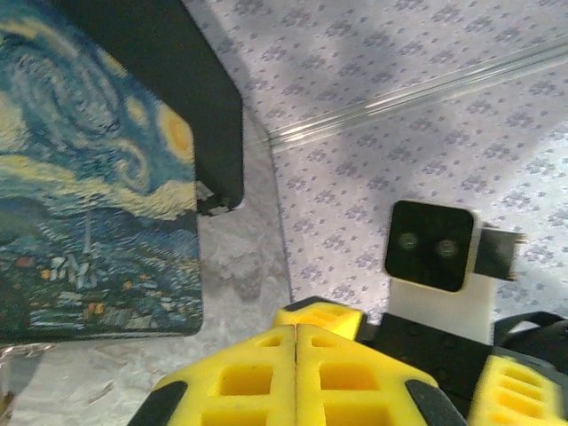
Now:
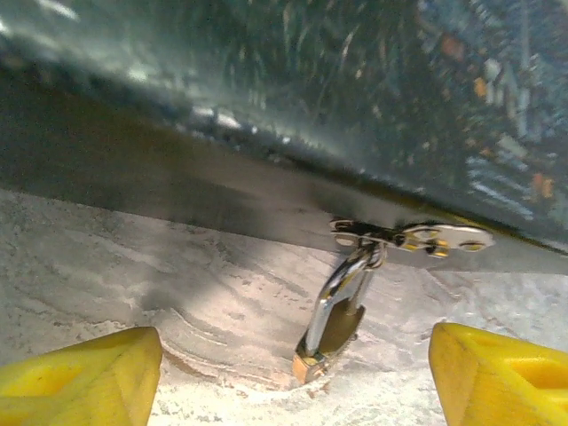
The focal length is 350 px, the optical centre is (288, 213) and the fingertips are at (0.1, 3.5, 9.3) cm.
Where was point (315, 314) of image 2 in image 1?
out of view
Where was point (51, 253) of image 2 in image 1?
out of view
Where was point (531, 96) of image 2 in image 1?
[89, 265]
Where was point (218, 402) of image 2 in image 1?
out of view
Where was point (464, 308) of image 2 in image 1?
[131, 369]
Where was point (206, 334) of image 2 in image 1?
out of view
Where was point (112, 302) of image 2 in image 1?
out of view
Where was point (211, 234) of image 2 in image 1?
out of view
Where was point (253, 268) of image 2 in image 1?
out of view
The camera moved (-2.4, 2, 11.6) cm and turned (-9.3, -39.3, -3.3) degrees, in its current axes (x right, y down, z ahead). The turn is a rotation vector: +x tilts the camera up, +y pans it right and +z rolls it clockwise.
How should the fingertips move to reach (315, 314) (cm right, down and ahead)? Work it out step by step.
Match in image 1: out of view, so can't triangulate
Depth by eye ~ 9.2 cm
Right of the camera = (x - centre x) * depth / focal length = (315 - 288) * 9.2 / 350 = 0.7 cm
Down from the camera = (y - centre y) * depth / focal length = (314 - 213) * 9.2 / 350 = 2.7 cm
Offset = (right, down, depth) - fingertips = (0.7, 2.7, 9.2) - (0.1, 3.5, 9.3) = (0.6, -0.8, -0.1) cm
Would closing now pinch that exact spot? yes
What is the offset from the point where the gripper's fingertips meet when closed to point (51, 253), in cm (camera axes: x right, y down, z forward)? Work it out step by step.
Match in image 1: out of view, so can't triangulate
Depth by eye ~ 9.7 cm
Right of the camera ~ -6.7 cm
Down from the camera ~ 1.1 cm
Offset = (right, down, depth) - fingertips = (-6.7, 1.1, 9.7) - (0.1, 3.5, 9.3) = (-6.8, -2.4, 0.4) cm
Would closing now pinch that exact spot? no
